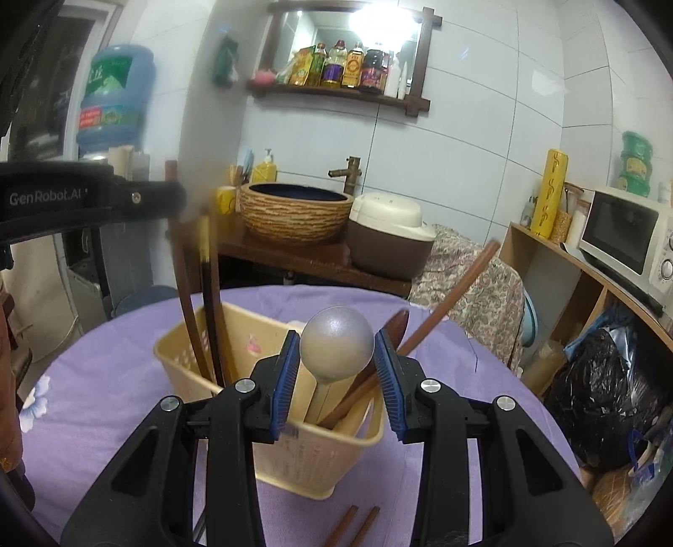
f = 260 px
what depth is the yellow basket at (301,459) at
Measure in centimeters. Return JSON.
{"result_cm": 13.0}

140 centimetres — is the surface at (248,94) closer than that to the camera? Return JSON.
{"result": true}

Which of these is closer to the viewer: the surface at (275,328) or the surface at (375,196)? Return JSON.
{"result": "surface at (275,328)"}

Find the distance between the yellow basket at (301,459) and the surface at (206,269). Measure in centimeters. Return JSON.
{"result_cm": 14.5}

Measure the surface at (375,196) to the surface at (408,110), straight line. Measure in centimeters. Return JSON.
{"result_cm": 50.2}

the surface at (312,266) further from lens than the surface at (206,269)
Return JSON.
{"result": true}

